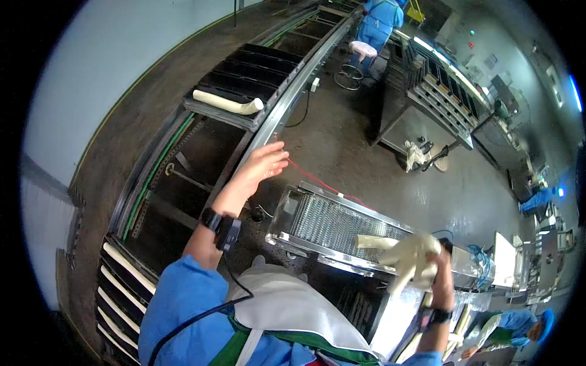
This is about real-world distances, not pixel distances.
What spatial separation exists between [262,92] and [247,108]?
0.115 m

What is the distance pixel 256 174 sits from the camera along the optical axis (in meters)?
0.364

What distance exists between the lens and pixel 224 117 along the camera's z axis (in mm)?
672

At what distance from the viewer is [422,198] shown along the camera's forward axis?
1.911 metres

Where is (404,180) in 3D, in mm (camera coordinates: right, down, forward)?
(1104, -56, 1902)

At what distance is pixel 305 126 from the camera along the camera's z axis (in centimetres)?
183.9

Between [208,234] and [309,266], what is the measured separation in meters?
1.249

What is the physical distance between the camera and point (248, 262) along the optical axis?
1237mm

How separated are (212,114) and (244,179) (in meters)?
0.512

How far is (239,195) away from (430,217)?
2.286m

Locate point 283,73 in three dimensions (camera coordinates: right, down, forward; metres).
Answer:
(-0.111, -0.538, 0.781)

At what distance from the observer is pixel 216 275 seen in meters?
0.288

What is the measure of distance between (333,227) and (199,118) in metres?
0.889

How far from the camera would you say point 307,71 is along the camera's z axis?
36.56 inches

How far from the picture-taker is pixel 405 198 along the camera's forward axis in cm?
187.7

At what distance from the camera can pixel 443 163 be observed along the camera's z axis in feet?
7.085

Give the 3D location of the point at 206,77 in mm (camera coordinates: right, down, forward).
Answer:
(-509, -552, 745)

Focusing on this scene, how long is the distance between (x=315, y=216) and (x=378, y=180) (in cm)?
139.2
